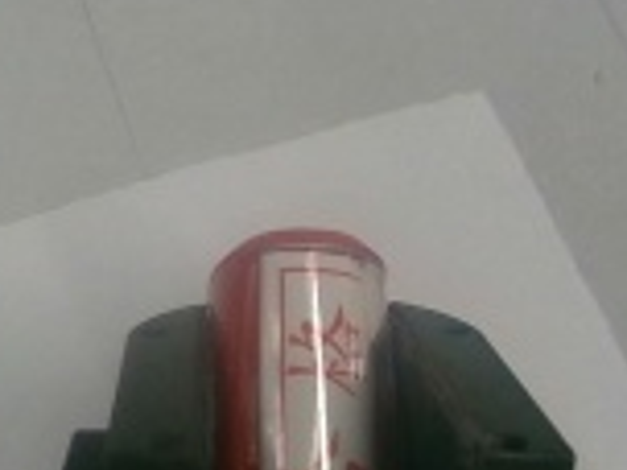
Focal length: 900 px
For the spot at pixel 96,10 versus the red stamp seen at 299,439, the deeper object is the spot at pixel 96,10.
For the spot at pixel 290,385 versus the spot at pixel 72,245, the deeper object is the spot at pixel 72,245.
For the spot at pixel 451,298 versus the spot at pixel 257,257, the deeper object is the spot at pixel 451,298.
